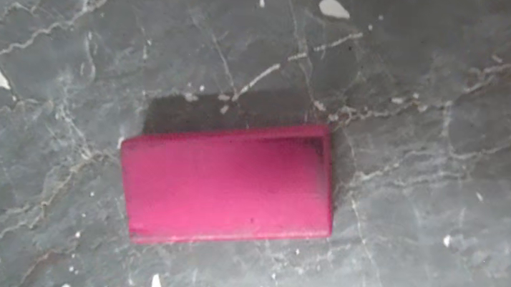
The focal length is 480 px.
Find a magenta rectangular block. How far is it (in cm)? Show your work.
Position in the image: (208, 184)
Opposite edges: (124, 193), (330, 180)
Span in pixels = √((330 - 124)² + (193 - 180)²) = 206 px
Actual span ≈ 6.0 cm
Depth = focal length · actual span / span in pixels = 480 · 6.0 / 206 = 14.0 cm
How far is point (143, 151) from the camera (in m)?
0.138
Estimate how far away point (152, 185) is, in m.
0.139
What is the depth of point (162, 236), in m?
0.142
